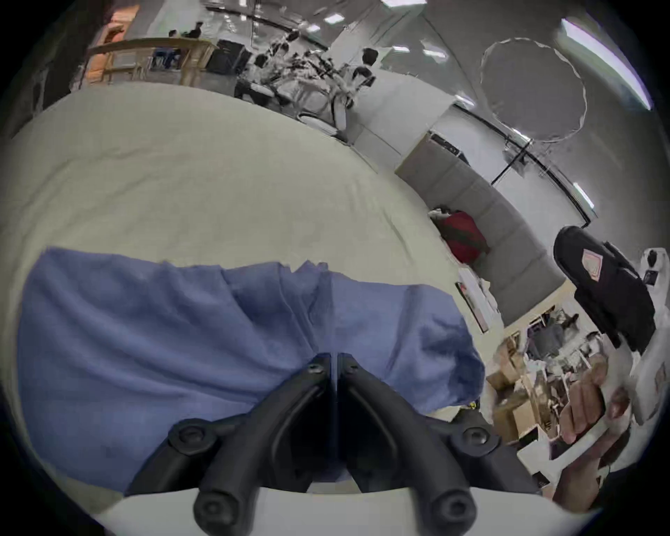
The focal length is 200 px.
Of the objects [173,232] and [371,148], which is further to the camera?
[371,148]

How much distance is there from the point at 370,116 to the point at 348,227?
134.48 inches

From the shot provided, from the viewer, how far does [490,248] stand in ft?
2.31

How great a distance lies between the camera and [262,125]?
449mm

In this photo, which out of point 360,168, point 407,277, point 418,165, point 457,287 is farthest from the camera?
point 418,165

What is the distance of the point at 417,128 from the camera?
2.13 metres

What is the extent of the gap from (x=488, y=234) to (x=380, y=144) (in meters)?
2.56

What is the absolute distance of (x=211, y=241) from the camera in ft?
0.51

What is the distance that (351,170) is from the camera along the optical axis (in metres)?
0.60

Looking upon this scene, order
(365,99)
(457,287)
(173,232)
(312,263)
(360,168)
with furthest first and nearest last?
(365,99) > (360,168) > (457,287) > (312,263) > (173,232)

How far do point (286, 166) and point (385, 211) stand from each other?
0.28 meters

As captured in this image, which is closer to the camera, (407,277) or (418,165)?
(407,277)

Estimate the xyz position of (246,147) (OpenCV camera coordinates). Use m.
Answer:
(-0.168, -0.231, 0.309)

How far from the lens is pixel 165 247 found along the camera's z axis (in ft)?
0.41

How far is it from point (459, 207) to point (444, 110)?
2205mm

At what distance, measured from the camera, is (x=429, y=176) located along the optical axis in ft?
3.21

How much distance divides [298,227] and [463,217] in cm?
83.3

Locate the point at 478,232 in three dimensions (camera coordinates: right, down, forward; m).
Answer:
(0.617, -0.157, 0.705)

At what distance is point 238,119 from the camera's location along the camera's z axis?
39.8 centimetres

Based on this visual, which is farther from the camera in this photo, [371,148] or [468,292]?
[371,148]

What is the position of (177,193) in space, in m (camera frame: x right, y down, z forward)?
(-0.170, -0.081, 0.160)

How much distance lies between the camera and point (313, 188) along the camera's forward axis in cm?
34.4

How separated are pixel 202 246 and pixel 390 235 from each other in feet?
1.18
